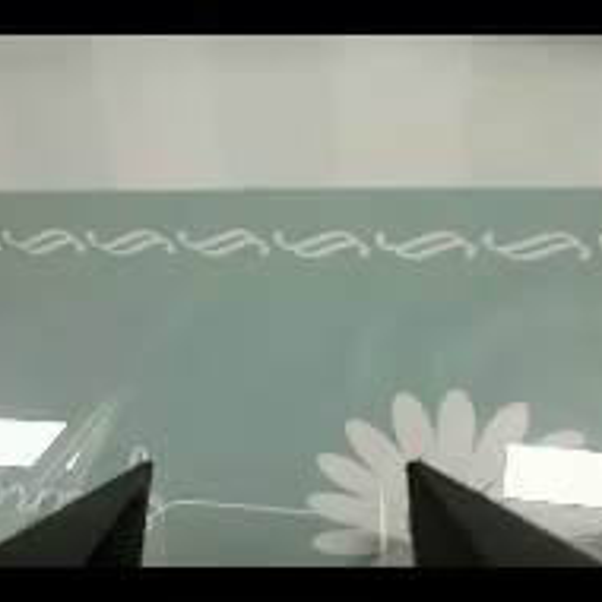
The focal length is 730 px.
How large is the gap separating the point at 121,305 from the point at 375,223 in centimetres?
10.6

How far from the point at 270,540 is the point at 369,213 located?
15.7 centimetres

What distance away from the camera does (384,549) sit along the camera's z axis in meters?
0.307

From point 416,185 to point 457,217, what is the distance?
0.057 ft

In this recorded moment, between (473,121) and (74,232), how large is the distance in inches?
5.89

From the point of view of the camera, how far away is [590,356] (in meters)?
0.257

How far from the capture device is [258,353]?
0.282 m

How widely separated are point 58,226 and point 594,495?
8.97 inches

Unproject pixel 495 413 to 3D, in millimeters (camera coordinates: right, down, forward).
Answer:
(72, 42, 271)

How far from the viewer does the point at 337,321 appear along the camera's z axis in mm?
270

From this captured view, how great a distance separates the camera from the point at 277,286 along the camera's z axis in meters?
0.269

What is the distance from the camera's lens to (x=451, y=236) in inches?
9.78

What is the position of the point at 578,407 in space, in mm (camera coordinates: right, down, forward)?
(100, 39, 265)

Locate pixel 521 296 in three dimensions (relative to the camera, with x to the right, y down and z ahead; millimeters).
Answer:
(75, -1, 253)

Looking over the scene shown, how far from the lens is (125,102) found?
0.250 meters

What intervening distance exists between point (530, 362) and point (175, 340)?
134mm

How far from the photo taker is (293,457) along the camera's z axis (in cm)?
29.9

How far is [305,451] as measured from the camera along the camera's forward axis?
29.7 cm
